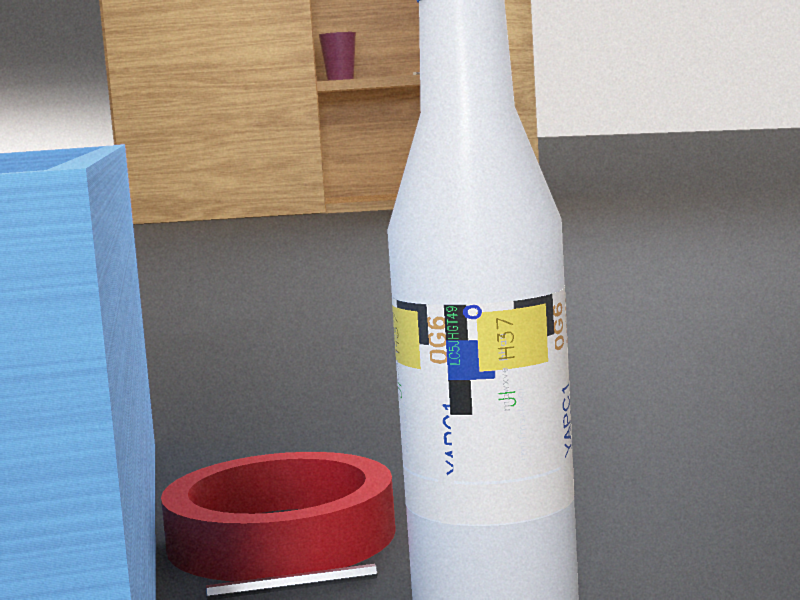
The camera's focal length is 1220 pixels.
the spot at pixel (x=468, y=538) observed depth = 0.41 m
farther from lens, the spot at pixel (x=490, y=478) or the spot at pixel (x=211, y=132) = The spot at pixel (x=211, y=132)
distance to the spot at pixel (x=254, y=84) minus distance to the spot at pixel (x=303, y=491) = 1.65 m
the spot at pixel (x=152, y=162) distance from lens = 2.25 m
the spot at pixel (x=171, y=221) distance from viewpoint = 2.27 m
